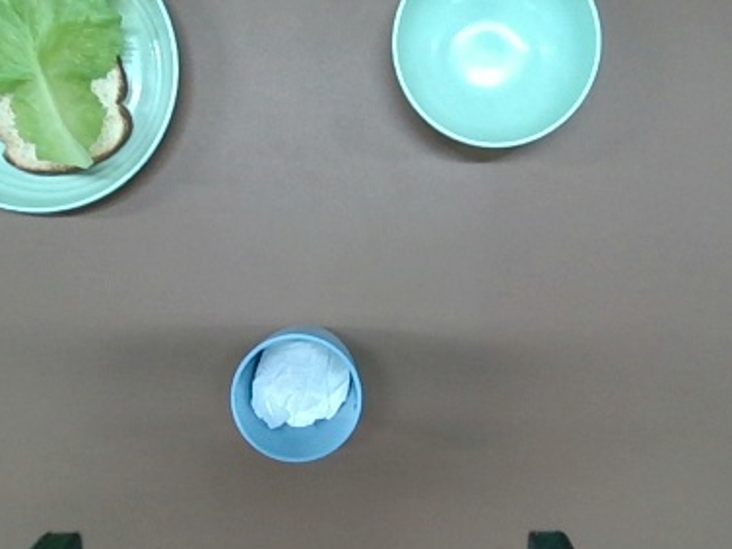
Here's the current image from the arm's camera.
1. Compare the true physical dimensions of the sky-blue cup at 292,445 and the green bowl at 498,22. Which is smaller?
the sky-blue cup
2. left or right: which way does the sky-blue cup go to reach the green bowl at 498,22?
right
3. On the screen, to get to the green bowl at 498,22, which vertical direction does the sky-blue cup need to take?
up
